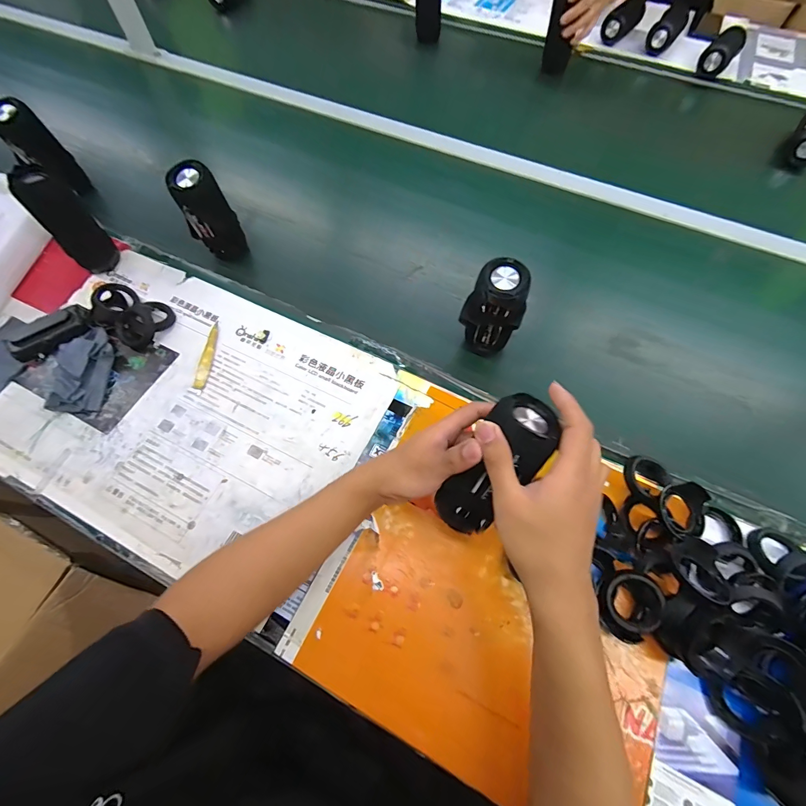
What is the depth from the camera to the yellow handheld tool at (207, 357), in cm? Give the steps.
Edge pixels: (217, 324), (197, 390)
Real span across the view ≈ 10.3 cm
Span in pixels = √((217 - 197)² + (390 - 324)²) = 69 px
Focal length ≈ 370 px
Depth = focal length · real span / span in pixels = 370 · 10.3 / 69 = 55.2 cm
